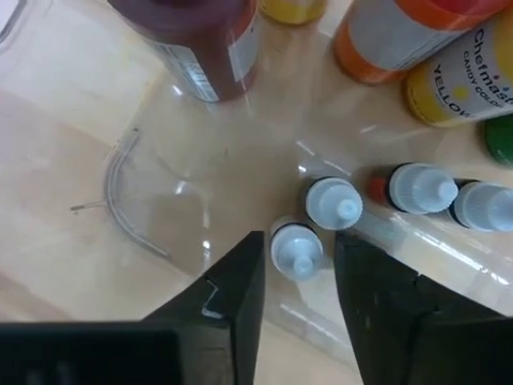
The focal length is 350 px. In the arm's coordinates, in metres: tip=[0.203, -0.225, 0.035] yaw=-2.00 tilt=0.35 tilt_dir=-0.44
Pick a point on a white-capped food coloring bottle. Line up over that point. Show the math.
White-capped food coloring bottle: pixel (295, 249)
Where the gripper would land: (306, 251)
Error right in the image ≈ -0.004 m
Error up in the image ≈ 0.001 m
Image right, in the arm's axes = (cos(yaw), sin(yaw)) = (cos(-2.00), sin(-2.00)) = (-0.416, -0.909)
Image up, in the arm's axes = (-sin(yaw), cos(yaw)) = (0.909, -0.416)
Move = error right · image right + error up · image up = -0.004 · (-0.416, -0.909) + 0.001 · (0.909, -0.416) = (0.003, 0.003) m
Goal = tip + move = (0.203, -0.225) + (0.003, 0.003) = (0.206, -0.222) m
Length of the move = √(0.003² + 0.003²) = 0.004 m
Already lined up (within 0.02 m)? 0.004 < 0.02, so yes
